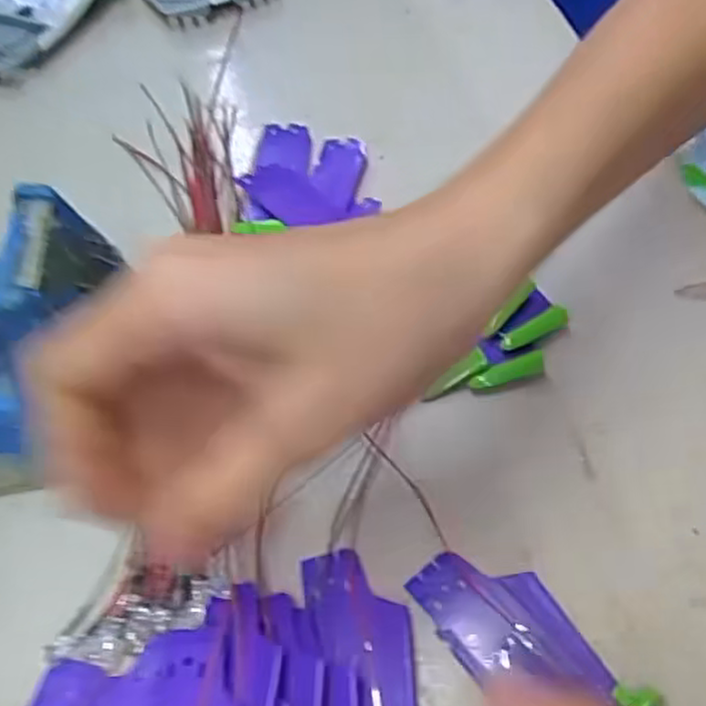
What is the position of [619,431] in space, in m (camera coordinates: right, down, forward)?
(0.106, 0.031, 0.274)

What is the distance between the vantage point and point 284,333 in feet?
0.57

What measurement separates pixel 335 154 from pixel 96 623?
0.793 feet

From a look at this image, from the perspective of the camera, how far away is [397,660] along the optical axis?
239mm

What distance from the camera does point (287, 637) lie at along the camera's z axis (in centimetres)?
24.5

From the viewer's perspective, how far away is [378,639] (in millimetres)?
245

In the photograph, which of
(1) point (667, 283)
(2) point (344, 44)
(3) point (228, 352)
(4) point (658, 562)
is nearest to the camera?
(3) point (228, 352)

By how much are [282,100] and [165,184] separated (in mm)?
79

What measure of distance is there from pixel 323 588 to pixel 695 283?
0.20 meters

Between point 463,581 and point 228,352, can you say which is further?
point 463,581

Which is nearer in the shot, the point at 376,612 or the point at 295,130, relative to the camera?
the point at 376,612

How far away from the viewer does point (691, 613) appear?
9.13 inches

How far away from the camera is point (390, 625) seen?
0.25 metres

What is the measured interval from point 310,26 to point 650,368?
11.35 inches

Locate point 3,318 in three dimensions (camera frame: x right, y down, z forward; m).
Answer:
(-0.103, -0.009, 0.239)

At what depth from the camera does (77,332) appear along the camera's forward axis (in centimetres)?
18.6

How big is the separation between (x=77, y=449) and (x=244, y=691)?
3.77 inches

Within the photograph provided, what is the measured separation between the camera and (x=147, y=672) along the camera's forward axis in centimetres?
24.9

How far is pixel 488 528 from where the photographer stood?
26.3 cm

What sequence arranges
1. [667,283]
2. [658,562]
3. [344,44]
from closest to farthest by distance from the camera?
[658,562] < [667,283] < [344,44]

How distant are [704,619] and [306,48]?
36.5 cm

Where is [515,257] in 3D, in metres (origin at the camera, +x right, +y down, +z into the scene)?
(0.042, -0.024, 0.186)

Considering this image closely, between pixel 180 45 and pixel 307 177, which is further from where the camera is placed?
pixel 180 45
